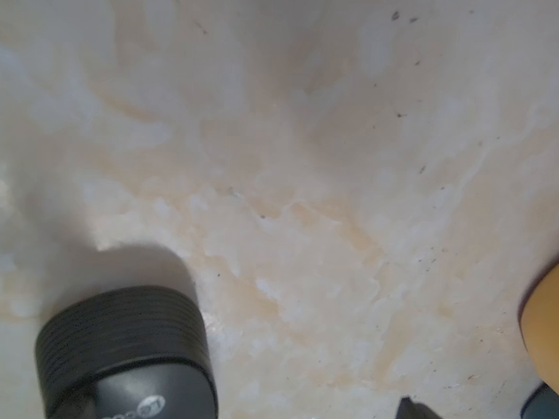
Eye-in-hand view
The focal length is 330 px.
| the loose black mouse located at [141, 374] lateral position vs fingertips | Left 0.03 metres. |
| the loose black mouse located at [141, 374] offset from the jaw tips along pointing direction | 0.01 metres. |
